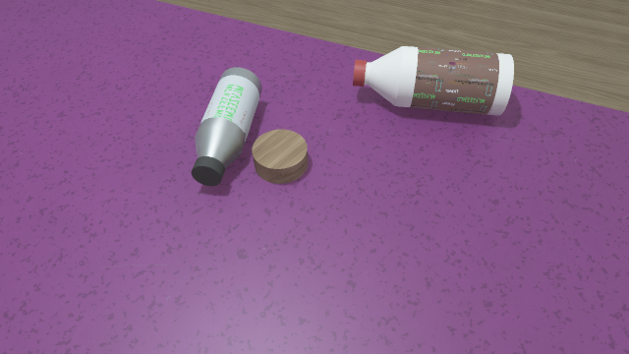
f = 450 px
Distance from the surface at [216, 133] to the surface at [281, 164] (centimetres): 7 centimeters
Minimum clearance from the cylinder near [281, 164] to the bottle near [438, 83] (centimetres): 10 centimeters
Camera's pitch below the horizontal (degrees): 50°
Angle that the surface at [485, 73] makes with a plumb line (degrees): 55°
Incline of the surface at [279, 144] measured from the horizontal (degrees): 0°
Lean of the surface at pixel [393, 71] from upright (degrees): 38°
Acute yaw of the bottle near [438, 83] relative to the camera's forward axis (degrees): 80°
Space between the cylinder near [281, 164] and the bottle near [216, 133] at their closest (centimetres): 1 centimeter
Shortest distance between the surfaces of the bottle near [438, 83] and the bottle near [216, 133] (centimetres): 11 centimeters
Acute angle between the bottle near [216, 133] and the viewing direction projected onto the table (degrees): 9°
